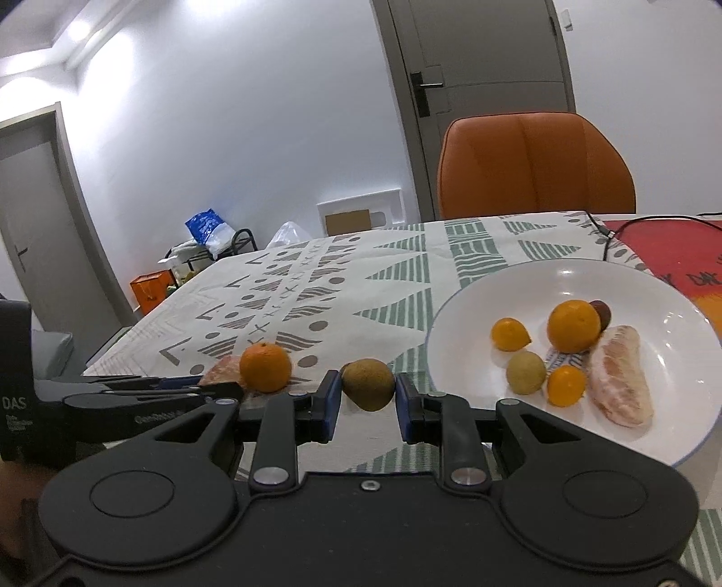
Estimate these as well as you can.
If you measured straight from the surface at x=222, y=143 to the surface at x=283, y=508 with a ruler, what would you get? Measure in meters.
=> 2.03 metres
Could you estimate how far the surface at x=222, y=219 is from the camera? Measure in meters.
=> 1.90 metres or so.
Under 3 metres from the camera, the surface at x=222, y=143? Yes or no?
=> yes
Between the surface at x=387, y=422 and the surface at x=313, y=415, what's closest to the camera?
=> It's the surface at x=313, y=415.
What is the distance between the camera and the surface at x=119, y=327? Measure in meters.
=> 2.29 metres from the camera.
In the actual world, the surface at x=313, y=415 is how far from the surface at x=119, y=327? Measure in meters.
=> Straight line: 3.06 metres.
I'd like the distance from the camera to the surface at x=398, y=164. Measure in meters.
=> Somewhere near 1.57 metres.
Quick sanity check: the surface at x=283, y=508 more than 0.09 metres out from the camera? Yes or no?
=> no
